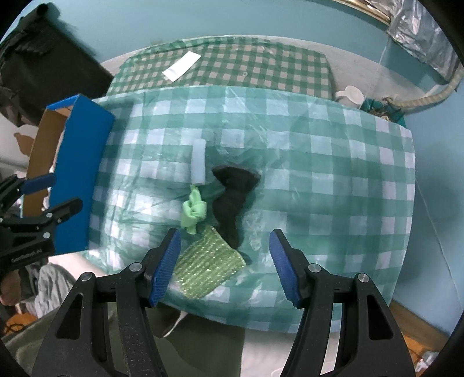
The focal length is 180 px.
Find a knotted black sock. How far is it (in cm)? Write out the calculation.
Location: (237, 181)
Opposite edges: (218, 232), (237, 167)
Span in the image = √((237 − 218)² + (232 − 167)²) = 68 px
Real span ≈ 9.0 cm
Distance = focal length × real span ÷ span in the image = 180 × 9.0 ÷ 68 = 23.8 cm
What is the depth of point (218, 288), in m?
0.237
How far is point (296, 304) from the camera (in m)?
0.063
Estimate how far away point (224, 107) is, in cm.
27.4
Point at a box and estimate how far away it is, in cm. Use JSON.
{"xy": [74, 151], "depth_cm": 23.6}
